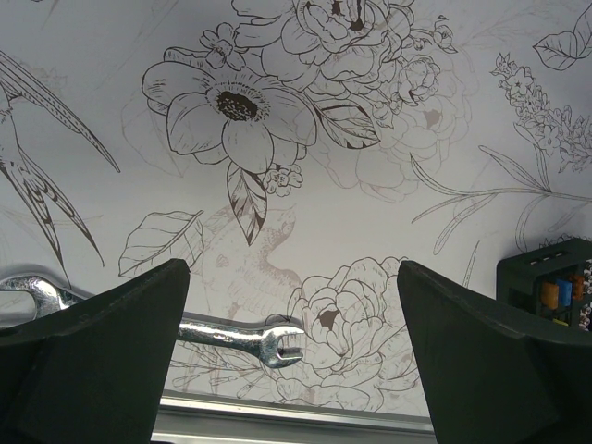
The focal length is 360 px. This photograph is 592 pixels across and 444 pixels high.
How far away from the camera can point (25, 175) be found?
0.185 metres

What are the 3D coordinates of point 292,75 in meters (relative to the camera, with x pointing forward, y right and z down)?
(0.210, -0.002, -0.086)

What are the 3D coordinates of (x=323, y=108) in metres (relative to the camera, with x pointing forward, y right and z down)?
(0.219, 0.016, -0.069)

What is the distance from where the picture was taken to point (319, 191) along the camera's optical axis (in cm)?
23.2

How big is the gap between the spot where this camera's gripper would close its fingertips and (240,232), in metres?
0.081

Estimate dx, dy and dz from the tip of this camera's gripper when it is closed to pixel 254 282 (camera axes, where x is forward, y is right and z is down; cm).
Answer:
(8.5, -2.1, 2.0)

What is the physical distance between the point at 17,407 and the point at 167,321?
66mm

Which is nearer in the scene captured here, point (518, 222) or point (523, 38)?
point (523, 38)

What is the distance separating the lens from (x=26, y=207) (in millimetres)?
189

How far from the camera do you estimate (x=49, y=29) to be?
173 millimetres

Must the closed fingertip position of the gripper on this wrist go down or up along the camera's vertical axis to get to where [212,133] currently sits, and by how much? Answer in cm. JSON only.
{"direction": "up", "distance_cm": 6.9}

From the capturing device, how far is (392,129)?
235 millimetres

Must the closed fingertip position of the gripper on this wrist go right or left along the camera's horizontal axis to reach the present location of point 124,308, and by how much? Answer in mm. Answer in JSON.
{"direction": "left", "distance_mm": 39}

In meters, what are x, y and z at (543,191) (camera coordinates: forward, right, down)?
(0.283, 0.195, -0.025)

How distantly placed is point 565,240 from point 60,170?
0.371 m

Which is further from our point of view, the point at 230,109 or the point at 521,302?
the point at 521,302

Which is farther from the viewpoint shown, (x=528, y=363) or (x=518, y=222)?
(x=518, y=222)

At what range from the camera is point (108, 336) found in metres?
0.088

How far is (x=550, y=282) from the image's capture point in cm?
27.2

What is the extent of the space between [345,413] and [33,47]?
307 mm

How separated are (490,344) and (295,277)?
0.169m

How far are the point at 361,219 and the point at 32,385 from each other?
0.205m

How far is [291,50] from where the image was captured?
0.676 feet

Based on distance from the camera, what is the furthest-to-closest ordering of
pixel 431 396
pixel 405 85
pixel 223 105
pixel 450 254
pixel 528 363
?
pixel 450 254 → pixel 405 85 → pixel 223 105 → pixel 431 396 → pixel 528 363

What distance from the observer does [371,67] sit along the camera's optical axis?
22.1 centimetres

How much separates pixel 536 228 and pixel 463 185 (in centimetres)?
8.5

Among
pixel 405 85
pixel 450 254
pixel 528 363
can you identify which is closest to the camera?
pixel 528 363
